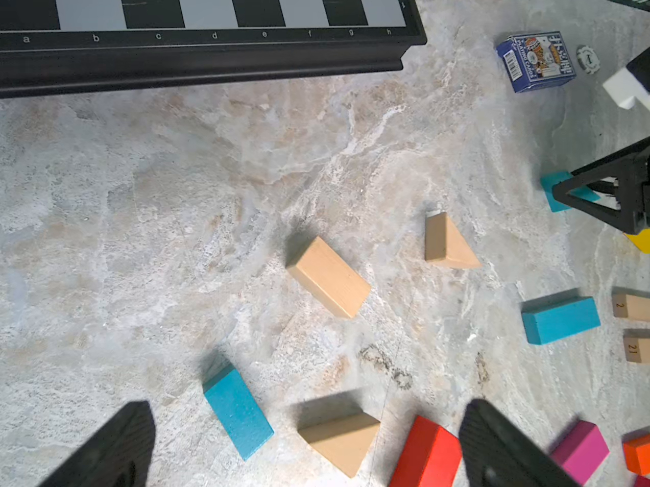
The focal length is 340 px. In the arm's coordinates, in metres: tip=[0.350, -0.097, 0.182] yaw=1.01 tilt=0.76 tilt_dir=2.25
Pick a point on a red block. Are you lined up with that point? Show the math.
Red block: pixel (420, 484)
Spot straight below the gripper: (234, 350)
Error right in the picture ≈ 0.136 m
Error up in the picture ≈ -0.089 m
Picture right, in the arm's axes = (cos(yaw), sin(yaw)) = (cos(1.01), sin(1.01)) = (0.532, 0.847)
Picture up, in the arm's axes = (-sin(yaw), cos(yaw)) = (-0.847, 0.532)
Move = error right · picture right + error up · picture up = 0.136 · (0.532, 0.847) + (-0.089) · (-0.847, 0.532) = (0.148, 0.068) m
Target = tip + move = (0.350, -0.097) + (0.148, 0.068) = (0.498, -0.029) m
Length of the move = √(0.148² + 0.068²) = 0.163 m
Lined up (within 0.02 m)? 0.163 ≥ 0.02, so no
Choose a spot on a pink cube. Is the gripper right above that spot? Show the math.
Pink cube: pixel (581, 452)
Spot straight below the gripper: (234, 350)
Error right in the picture ≈ 0.322 m
Error up in the picture ≈ -0.093 m
Picture right, in the arm's axes = (cos(yaw), sin(yaw)) = (cos(1.01), sin(1.01)) = (0.532, 0.847)
Picture up, in the arm's axes = (-sin(yaw), cos(yaw)) = (-0.847, 0.532)
Move = error right · picture right + error up · picture up = 0.322 · (0.532, 0.847) + (-0.093) · (-0.847, 0.532) = (0.250, 0.223) m
Target = tip + move = (0.350, -0.097) + (0.250, 0.223) = (0.600, 0.126) m
Length of the move = √(0.250² + 0.223²) = 0.335 m
Lined up (within 0.02 m)? 0.335 ≥ 0.02, so no
